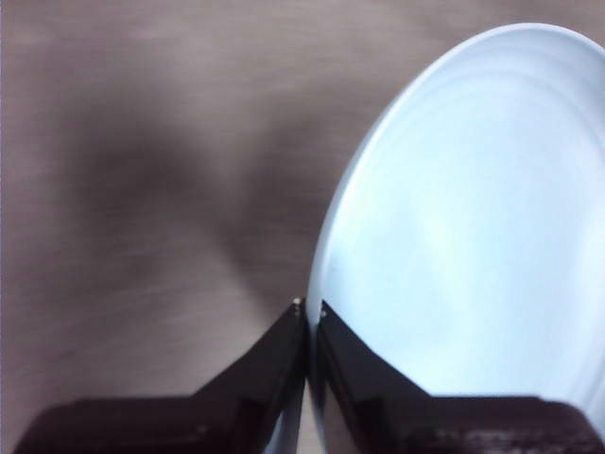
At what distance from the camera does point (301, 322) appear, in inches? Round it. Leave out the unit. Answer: 4
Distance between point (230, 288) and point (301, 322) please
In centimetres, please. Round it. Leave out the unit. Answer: 15
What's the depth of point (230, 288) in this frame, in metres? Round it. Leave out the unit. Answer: 0.26
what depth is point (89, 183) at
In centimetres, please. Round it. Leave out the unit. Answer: 26
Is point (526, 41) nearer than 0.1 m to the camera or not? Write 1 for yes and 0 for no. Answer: 0
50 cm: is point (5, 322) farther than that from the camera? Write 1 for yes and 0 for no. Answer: 0
